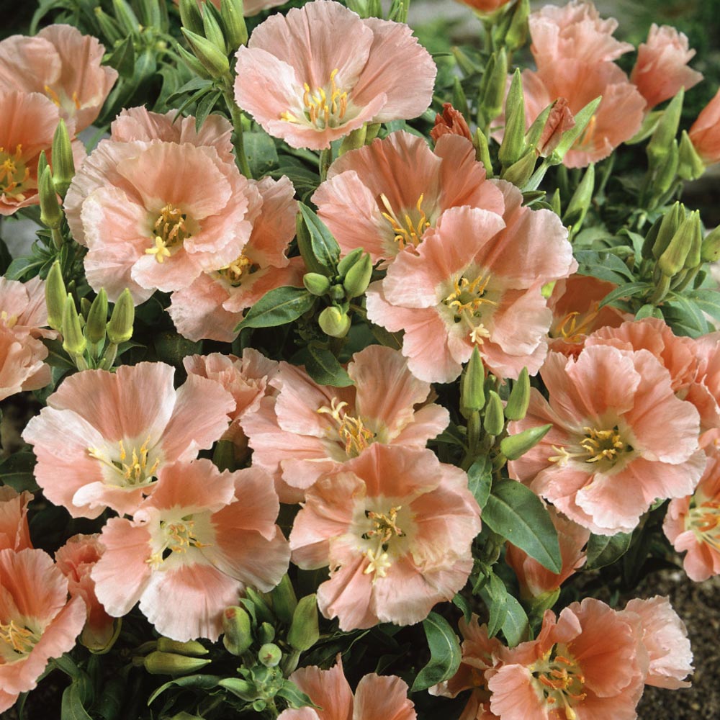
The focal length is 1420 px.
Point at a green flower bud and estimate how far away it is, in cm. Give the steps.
Location: (62, 159)
Edges: (61, 119), (63, 196)
Apparent size = √((63 - 61)² + (196 - 119)²) = 77 px
Physical size ≈ 2.5 cm
Depth = focal length × physical size / apparent size = 1420 × 2.5 / 77 = 46.1 cm
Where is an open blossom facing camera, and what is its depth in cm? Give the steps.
Location: (121, 434)
Edges: (34, 471), (223, 389)
Apparent size = √((223 - 34)² + (471 - 389)²) = 206 px
Physical size ≈ 6.2 cm
Depth = focal length × physical size / apparent size = 1420 × 6.2 / 206 = 42.7 cm
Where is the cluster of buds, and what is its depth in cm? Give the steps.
Location: (88, 322)
Edges: (45, 284), (116, 350)
Apparent size = √((116 - 45)² + (350 - 284)²) = 97 px
Physical size ≈ 2.9 cm
Depth = focal length × physical size / apparent size = 1420 × 2.9 / 97 = 42.5 cm
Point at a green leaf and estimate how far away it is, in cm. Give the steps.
Location: (523, 522)
Edges: (492, 484), (561, 567)
Apparent size = √((561 - 492)² + (567 - 484)²) = 108 px
Physical size ≈ 3.3 cm
Depth = focal length × physical size / apparent size = 1420 × 3.3 / 108 = 43.4 cm
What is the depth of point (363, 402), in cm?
43.9
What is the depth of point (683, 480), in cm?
42.9
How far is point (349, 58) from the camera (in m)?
0.462
